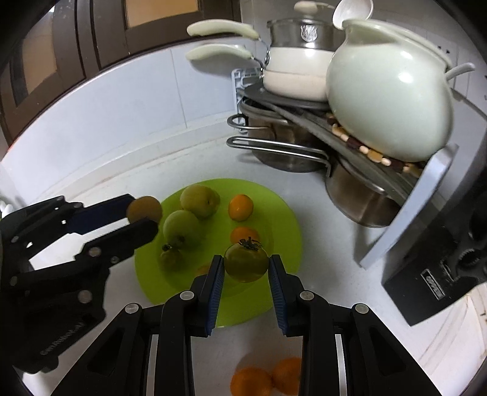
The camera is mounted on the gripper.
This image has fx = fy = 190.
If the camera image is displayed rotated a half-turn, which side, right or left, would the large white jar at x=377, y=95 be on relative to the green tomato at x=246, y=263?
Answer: Left.
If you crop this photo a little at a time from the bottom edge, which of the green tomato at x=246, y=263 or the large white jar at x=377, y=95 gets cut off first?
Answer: The green tomato.
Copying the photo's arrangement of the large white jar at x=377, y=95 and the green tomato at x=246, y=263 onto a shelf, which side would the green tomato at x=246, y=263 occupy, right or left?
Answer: Left.
